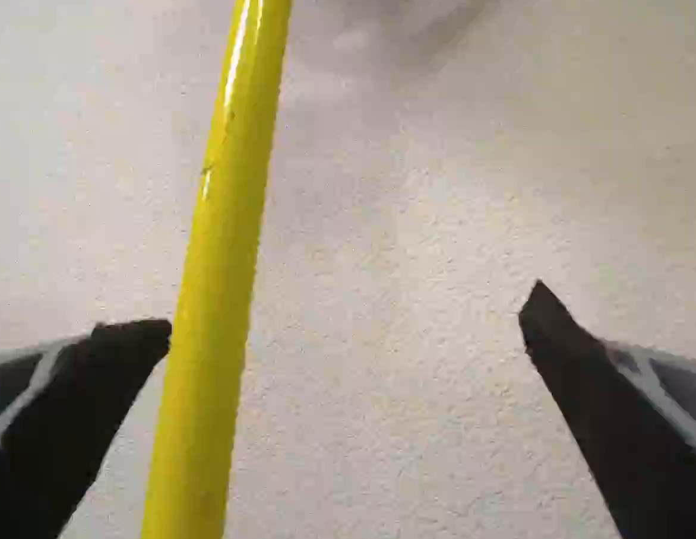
From where this photo was taken, how far away is the surface at <265, 314>?
Answer:
The surface at <265, 314> sits about 0.414 m away.
From where this photo was taken, how far away is the surface at <137, 224>?
Answer:
The surface at <137, 224> sits about 0.478 m away.
From where this photo was taken, how far away is the surface at <582, 6>?
Answer:
The surface at <582, 6> sits about 0.375 m away.
